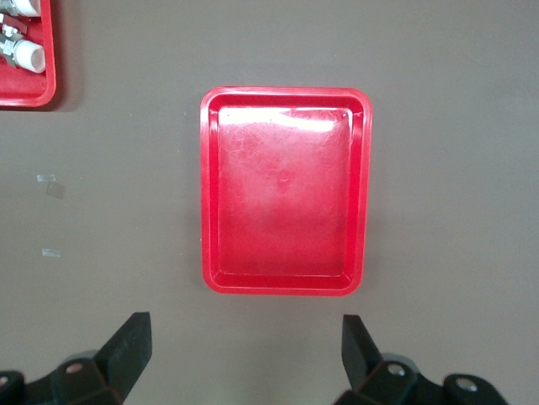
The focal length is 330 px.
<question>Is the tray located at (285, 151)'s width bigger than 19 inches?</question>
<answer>No</answer>
